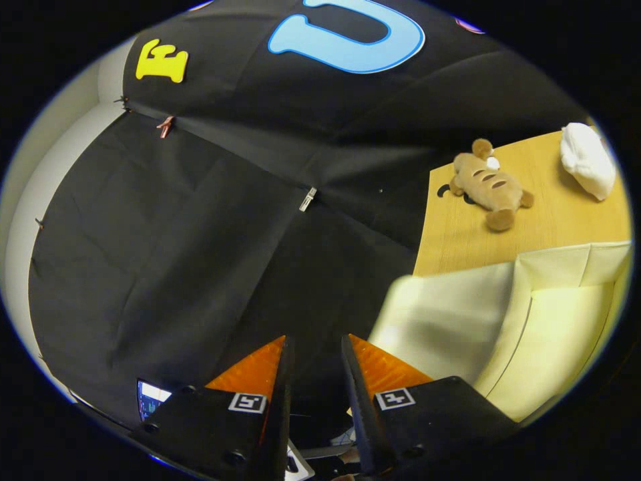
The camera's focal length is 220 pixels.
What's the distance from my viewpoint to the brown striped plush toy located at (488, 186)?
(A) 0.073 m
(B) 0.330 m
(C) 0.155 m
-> B
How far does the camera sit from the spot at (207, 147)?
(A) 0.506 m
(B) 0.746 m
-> B
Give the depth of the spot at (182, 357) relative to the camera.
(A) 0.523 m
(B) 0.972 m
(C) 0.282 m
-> A
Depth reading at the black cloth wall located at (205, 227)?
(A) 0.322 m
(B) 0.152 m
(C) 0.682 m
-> C
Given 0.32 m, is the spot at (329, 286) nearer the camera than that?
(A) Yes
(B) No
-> B
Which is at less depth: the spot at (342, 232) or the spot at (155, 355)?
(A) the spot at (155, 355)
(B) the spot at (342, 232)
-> A
